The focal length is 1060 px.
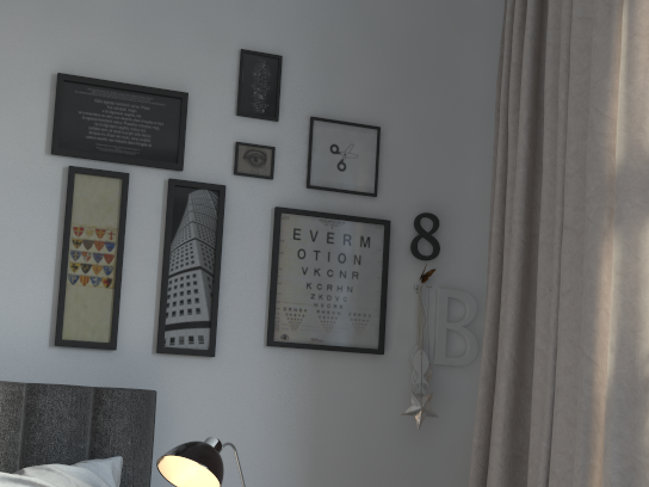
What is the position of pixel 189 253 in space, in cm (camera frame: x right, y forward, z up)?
(-39, 308, -3)

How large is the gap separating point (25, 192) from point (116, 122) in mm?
323

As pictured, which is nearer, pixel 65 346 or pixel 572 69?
pixel 572 69

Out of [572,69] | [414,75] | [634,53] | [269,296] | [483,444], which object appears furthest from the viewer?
[414,75]

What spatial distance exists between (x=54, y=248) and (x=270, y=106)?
0.76m

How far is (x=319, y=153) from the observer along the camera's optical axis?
325cm

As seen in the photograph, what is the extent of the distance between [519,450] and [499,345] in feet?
1.02

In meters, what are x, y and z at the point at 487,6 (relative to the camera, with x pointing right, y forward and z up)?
(0.53, 3.50, 0.77)

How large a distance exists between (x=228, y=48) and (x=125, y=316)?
857 millimetres

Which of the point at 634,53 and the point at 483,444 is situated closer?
the point at 634,53

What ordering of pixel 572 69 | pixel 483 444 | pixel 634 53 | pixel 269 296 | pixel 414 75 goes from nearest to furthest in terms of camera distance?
pixel 634 53
pixel 572 69
pixel 483 444
pixel 269 296
pixel 414 75

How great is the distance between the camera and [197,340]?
9.98 feet

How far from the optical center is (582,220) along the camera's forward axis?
2628 mm

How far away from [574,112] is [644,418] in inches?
32.2

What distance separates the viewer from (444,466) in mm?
3221

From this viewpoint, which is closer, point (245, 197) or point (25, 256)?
point (25, 256)

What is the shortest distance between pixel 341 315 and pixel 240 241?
375 millimetres

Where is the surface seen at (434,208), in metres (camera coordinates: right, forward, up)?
(0.35, 3.34, 0.11)

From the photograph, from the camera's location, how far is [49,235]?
2977mm

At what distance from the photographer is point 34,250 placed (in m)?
2.96

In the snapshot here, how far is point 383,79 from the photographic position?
11.0 ft

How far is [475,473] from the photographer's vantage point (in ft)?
9.54

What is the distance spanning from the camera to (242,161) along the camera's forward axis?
3.17 meters
